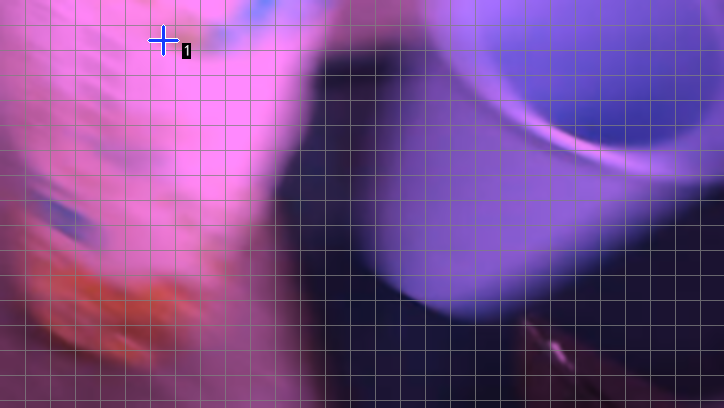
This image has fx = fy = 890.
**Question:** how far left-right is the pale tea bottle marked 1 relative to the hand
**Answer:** Left by 0.5 inches

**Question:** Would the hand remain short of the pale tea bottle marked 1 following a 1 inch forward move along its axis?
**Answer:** Yes

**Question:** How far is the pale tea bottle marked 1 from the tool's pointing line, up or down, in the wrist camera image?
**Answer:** Up by 1.3 inches

